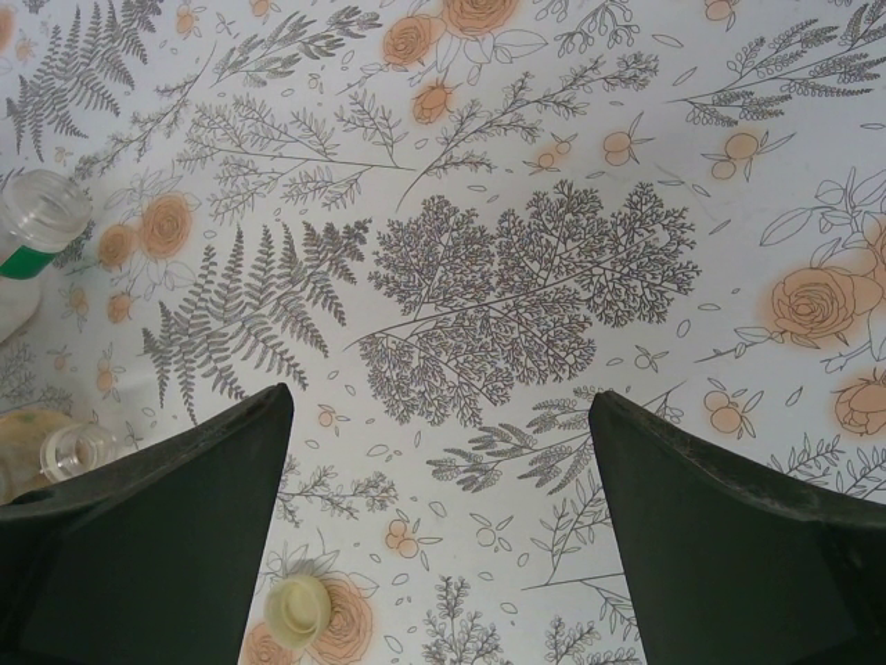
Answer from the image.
Question: If this photo were flipped vertically, would the bottle at pixel 44,211 appear on the left or right side of the gripper?
Answer: Left.

Question: If this photo were printed on thin paper and held up to a light, would the yellowish cap at pixel 296,606 look to the right or left of the bottle at pixel 44,211 when seen from the back?
Answer: Left.

Question: Mirror this picture across its horizontal midline: is the yellowish cap at pixel 296,606 now right or left of centre?
Answer: Left.

